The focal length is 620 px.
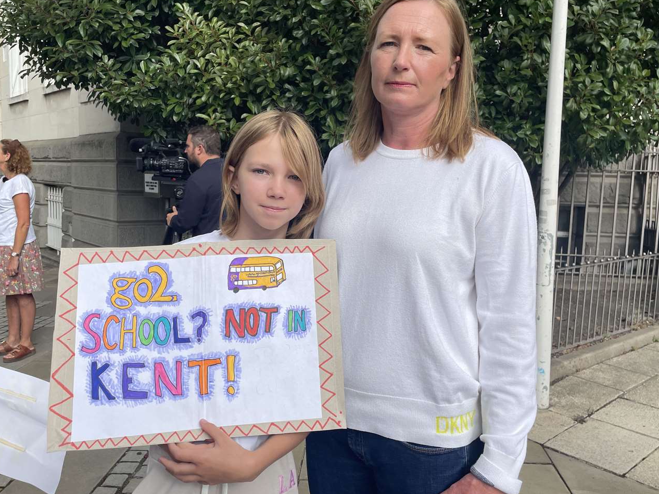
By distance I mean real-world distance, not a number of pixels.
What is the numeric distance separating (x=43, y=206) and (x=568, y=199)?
33.2ft

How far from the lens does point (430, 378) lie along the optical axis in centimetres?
148

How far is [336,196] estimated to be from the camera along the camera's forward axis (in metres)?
1.66

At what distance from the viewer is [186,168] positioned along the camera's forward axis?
6.13 metres

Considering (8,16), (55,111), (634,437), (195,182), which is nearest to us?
(634,437)

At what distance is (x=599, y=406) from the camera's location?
15.4 ft

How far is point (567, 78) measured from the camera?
429cm

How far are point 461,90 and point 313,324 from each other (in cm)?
71

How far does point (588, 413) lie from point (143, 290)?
397 cm

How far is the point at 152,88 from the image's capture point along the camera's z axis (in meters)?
5.57

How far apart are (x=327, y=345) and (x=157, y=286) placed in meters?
0.45

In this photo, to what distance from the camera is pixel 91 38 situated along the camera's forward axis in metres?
6.03

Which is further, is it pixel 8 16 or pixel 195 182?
pixel 8 16

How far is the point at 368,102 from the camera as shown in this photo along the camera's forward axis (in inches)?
68.3

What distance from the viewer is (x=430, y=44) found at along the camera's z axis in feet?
4.97

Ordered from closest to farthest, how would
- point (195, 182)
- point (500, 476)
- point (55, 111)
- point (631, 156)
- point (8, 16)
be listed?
point (500, 476)
point (195, 182)
point (8, 16)
point (631, 156)
point (55, 111)

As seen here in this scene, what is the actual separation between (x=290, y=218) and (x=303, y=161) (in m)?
0.15

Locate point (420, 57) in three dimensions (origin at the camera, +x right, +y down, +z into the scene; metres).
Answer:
(0.22, -0.46, 1.51)

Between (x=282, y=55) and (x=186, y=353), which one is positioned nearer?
(x=186, y=353)

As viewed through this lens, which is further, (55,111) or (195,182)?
(55,111)

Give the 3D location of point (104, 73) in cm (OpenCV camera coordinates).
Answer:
(-217, -168, 596)

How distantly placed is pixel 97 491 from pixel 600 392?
3.73m

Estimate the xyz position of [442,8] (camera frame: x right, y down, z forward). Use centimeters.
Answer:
(28, -59, 154)
